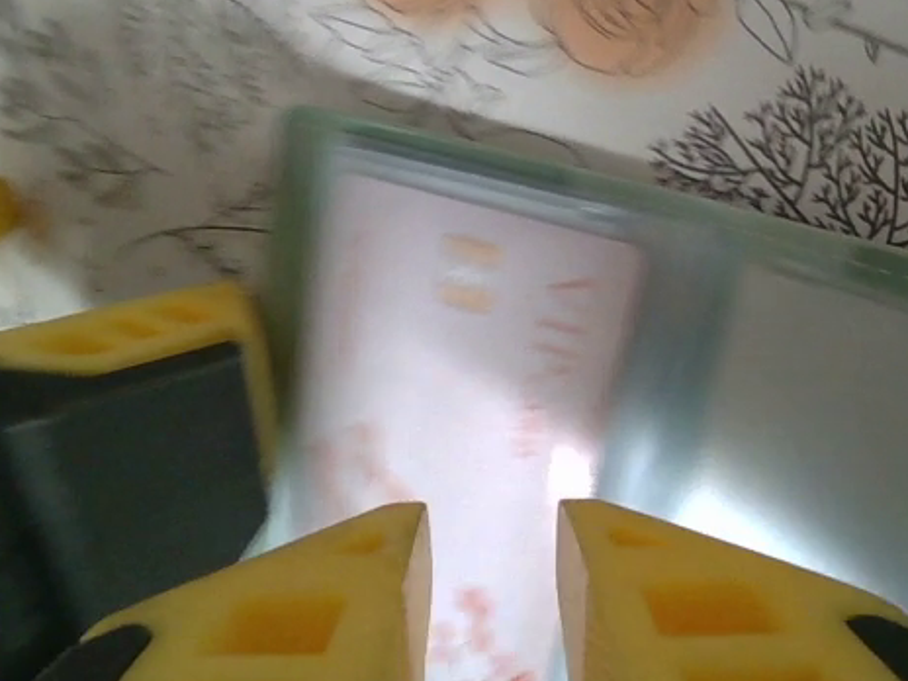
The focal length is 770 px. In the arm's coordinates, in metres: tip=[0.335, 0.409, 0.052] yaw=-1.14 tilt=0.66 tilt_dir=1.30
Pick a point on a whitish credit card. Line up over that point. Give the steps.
Whitish credit card: at (460, 343)
Where the gripper would land: (592, 464)
Gap right in the picture ≈ -0.024 m
Gap up in the picture ≈ 0.018 m
Picture right, in the arm's axes = (cos(yaw), sin(yaw)) = (cos(-1.14), sin(-1.14)) = (0.418, -0.909)
Picture up, in the arm's axes = (-sin(yaw), cos(yaw)) = (0.909, 0.418)
Move = gap right × picture right + gap up × picture up = -0.024 × (0.418, -0.909) + 0.018 × (0.909, 0.418) = (0.006, 0.029) m
Target = tip + move = (0.335, 0.409) + (0.006, 0.029) = (0.341, 0.438) m
Length of the move = √(0.006² + 0.029²) = 0.030 m
Lined up to begin with (within 0.02 m)? 0.030 ≥ 0.02, so no
